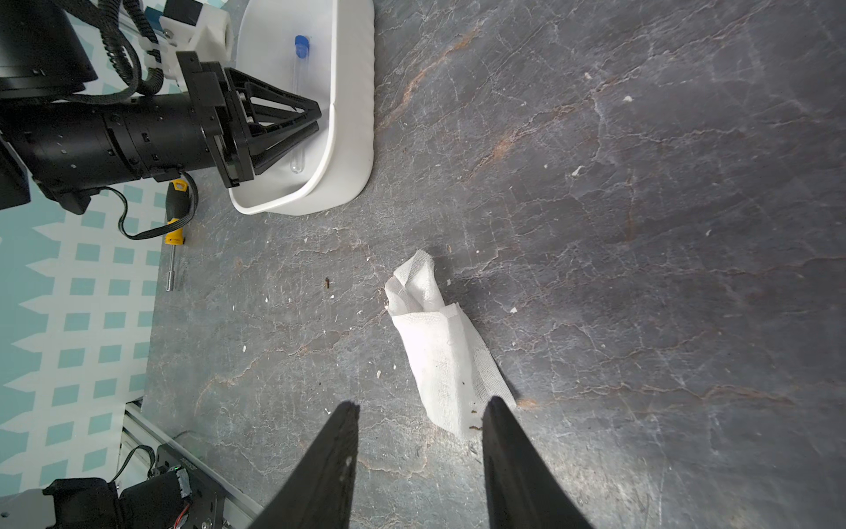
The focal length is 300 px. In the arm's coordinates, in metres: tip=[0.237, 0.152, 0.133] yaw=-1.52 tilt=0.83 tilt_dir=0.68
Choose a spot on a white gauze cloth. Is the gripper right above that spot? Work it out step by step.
White gauze cloth: at (454, 368)
Where the gripper would land: (519, 368)
Offset right in the picture ~ -0.031 m
Offset up in the picture ~ 0.002 m
Picture right, in the arm's axes = (cos(yaw), sin(yaw)) = (cos(-1.52), sin(-1.52)) = (0.051, -0.999)
Picture up, in the arm's axes = (-sin(yaw), cos(yaw)) = (0.999, 0.051)
Move = offset right * picture right + offset up * picture up = -0.031 * (0.051, -0.999) + 0.002 * (0.999, 0.051) = (0.000, 0.031) m
New position = tip + move = (0.237, 0.152) + (0.000, 0.031) = (0.237, 0.183) m
Length of the move = sqrt(0.000**2 + 0.031**2) = 0.031 m
Lined up (within 0.02 m)? 0.031 >= 0.02, so no
